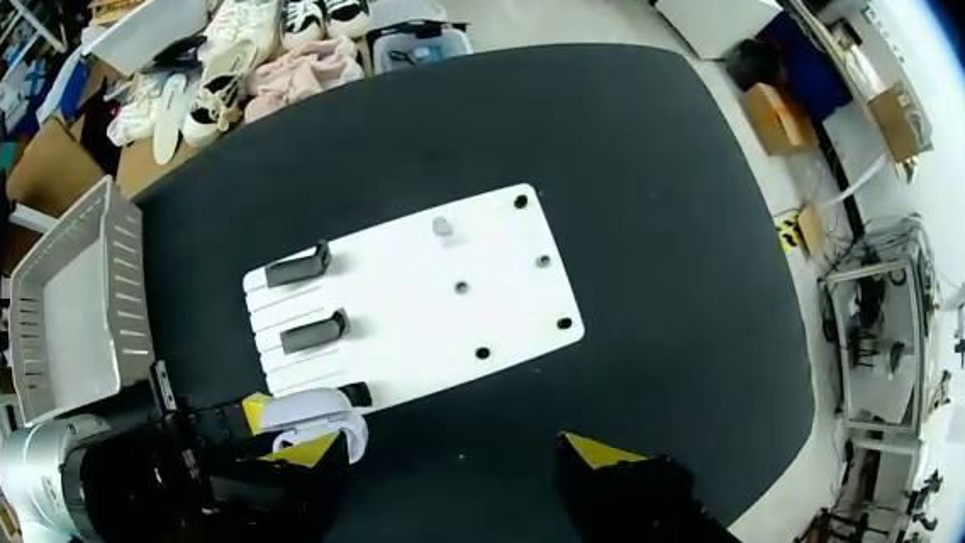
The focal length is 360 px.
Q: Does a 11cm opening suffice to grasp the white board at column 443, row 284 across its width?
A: No
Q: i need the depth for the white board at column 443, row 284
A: I'd estimate 31.8cm.
